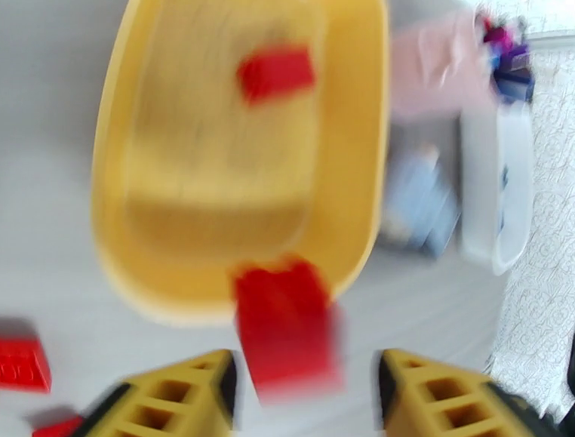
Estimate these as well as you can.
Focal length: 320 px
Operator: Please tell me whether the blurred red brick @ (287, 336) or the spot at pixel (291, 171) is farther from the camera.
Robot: spot at pixel (291, 171)
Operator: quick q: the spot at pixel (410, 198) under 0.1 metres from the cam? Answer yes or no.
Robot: No.
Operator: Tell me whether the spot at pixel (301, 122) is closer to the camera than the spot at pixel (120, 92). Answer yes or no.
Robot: No.
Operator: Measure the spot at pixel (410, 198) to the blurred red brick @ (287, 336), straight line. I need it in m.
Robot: 0.186
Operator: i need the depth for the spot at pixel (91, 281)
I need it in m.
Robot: 0.168
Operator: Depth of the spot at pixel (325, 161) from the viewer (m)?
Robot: 0.229
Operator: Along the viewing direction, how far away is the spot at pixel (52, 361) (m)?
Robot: 0.151
